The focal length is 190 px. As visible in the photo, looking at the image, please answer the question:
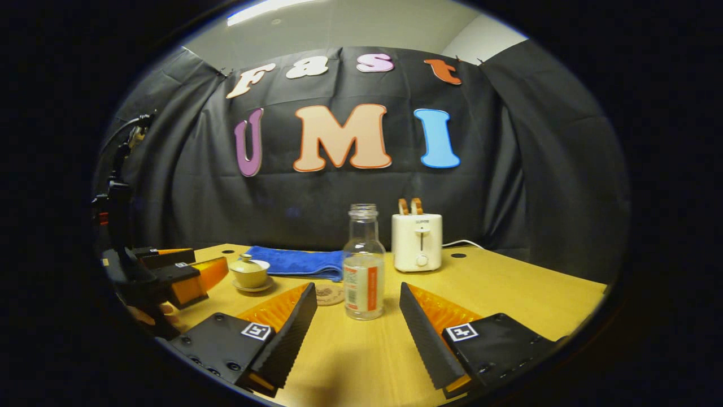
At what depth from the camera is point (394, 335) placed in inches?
7.39

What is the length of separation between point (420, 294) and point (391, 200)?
0.553 meters

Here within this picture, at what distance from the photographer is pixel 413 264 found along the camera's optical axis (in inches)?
17.03

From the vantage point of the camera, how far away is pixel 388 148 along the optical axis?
0.640 m

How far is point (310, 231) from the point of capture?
0.683m

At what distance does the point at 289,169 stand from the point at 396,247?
0.507 m

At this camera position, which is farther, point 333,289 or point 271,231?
point 271,231

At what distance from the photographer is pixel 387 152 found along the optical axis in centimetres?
64.0

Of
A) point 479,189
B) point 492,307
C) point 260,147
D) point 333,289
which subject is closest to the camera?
point 492,307

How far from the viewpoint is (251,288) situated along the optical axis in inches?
11.20

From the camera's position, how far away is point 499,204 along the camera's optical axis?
0.614 meters

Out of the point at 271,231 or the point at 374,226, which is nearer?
the point at 374,226

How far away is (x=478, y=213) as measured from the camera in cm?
64.1

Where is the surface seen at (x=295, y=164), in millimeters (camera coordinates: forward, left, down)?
(640, 255, -191)

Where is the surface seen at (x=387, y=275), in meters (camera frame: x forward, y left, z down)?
(0.441, -0.067, 0.200)

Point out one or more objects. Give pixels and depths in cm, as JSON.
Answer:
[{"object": "round brown coaster", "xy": [329, 294], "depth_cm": 32.0}, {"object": "red-and-white label", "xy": [363, 266], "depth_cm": 23.1}, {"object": "white toaster", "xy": [417, 242], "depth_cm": 43.1}]

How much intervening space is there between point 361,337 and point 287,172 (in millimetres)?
653

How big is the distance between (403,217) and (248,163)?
25.89 inches
